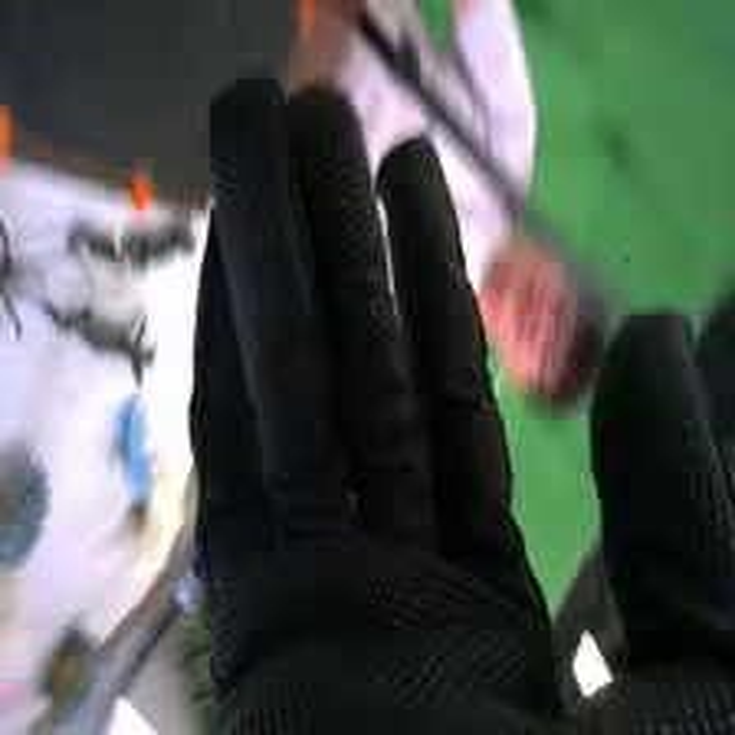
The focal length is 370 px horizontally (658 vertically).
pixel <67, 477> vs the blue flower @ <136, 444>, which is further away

the blue flower @ <136, 444>

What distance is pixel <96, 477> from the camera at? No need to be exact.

approximately 28 centimetres

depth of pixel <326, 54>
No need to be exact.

approximately 39 centimetres

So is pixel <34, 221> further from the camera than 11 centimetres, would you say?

yep

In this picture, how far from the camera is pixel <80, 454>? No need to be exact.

approximately 26 centimetres

